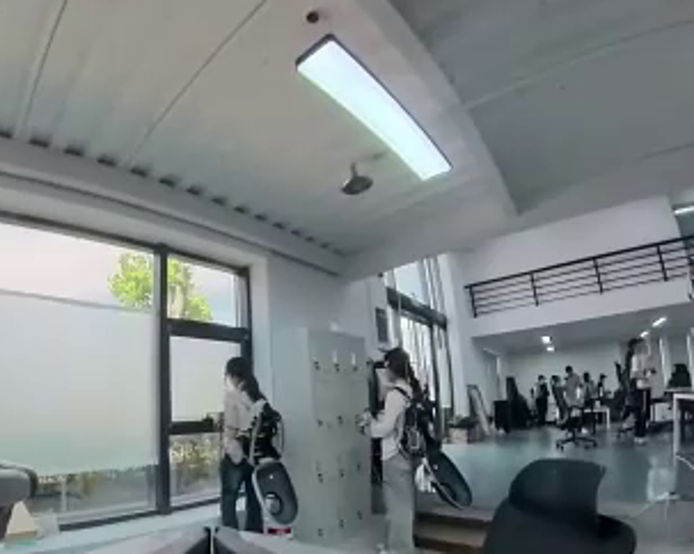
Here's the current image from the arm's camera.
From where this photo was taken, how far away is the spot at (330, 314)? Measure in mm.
3796 millimetres
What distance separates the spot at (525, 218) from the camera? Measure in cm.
320.3 centimetres
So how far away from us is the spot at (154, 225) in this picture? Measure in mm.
2298 millimetres
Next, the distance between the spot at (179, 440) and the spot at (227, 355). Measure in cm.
87.8 centimetres
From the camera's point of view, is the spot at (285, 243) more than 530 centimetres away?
No
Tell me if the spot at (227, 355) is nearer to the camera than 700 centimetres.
Yes
